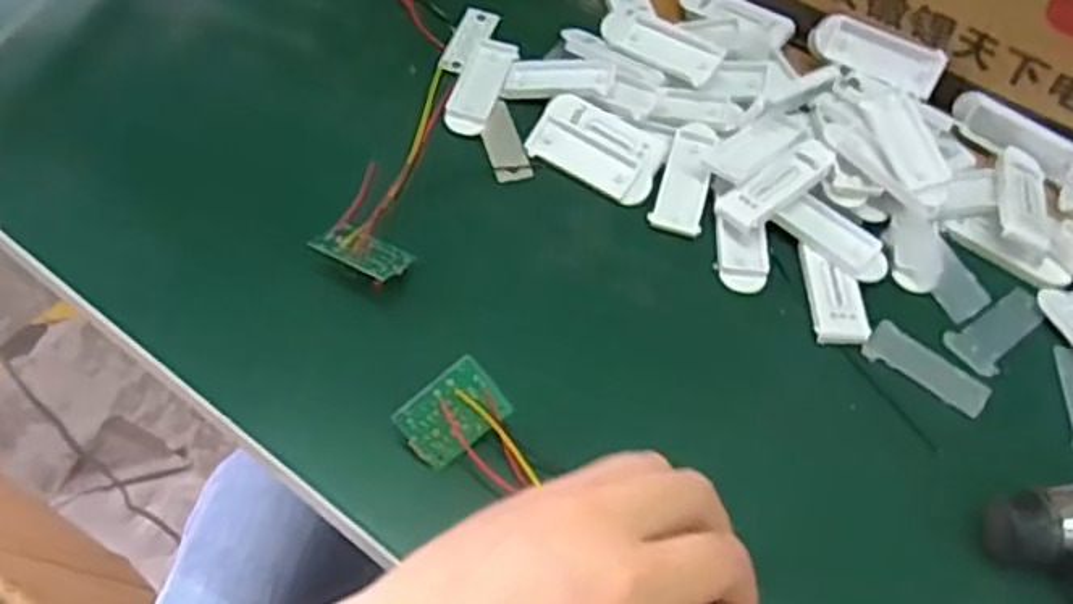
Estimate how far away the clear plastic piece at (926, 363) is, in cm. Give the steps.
Edges: (871, 335), (982, 410)
Physical size ≈ 5.3 cm
Size in the image = sqrt((982 - 871)^2 + (410 - 335)^2) = 134 px
Focal length ≈ 940 px
Distance = focal length * physical size / size in the image = 940 * 5.3 / 134 = 37.2 cm
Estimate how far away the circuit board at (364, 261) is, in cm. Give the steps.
Edges: (324, 233), (404, 272)
Physical size ≈ 3.5 cm
Size in the image = sqrt((404 - 324)^2 + (272 - 233)^2) = 89 px
Distance = focal length * physical size / size in the image = 940 * 3.5 / 89 = 37.0 cm
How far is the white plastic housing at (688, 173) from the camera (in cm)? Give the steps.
Edges: (701, 123), (671, 232)
Physical size ≈ 5.0 cm
Size in the image = sqrt((701 - 671)^2 + (232 - 123)^2) = 113 px
Distance = focal length * physical size / size in the image = 940 * 5.0 / 113 = 41.6 cm
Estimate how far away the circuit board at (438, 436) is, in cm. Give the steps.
Edges: (409, 449), (493, 380)
Physical size ≈ 3.9 cm
Size in the image = sqrt((493 - 409)^2 + (449 - 380)^2) = 109 px
Distance = focal length * physical size / size in the image = 940 * 3.9 / 109 = 33.6 cm
